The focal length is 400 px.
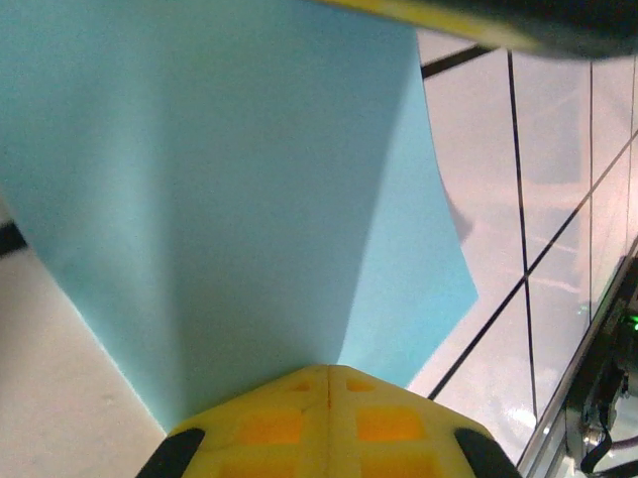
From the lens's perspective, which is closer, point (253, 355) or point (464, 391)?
point (253, 355)

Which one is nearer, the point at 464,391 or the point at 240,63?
the point at 240,63

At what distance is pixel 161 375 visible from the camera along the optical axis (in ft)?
0.23

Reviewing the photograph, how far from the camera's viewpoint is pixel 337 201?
0.308 ft

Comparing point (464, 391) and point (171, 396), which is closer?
point (171, 396)

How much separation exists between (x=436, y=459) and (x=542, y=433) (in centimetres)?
22.0

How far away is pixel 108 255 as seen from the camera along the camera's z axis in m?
0.06

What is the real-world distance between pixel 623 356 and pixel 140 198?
353 millimetres

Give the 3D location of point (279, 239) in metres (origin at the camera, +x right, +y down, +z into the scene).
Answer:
(-0.008, 0.000, 0.084)

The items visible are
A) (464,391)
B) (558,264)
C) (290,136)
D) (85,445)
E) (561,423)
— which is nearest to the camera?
(85,445)

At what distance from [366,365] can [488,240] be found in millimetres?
74

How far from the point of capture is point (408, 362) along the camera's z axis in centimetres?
12.4

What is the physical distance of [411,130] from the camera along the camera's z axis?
110 millimetres

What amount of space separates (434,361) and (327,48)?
0.337ft

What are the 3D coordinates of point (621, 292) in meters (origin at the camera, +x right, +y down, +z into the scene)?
(0.252, 0.045, 0.330)

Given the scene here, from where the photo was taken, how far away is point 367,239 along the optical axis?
10.3 cm

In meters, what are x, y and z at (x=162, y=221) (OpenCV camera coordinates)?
(-0.026, -0.003, 0.066)

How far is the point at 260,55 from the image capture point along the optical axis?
75mm

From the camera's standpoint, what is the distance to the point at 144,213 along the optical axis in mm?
64

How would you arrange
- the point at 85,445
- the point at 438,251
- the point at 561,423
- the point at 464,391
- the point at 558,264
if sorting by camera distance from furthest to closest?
the point at 561,423 > the point at 558,264 > the point at 464,391 > the point at 438,251 > the point at 85,445

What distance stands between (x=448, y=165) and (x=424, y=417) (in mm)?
82

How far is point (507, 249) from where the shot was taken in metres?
0.17

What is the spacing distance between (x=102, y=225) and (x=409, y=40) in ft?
0.29
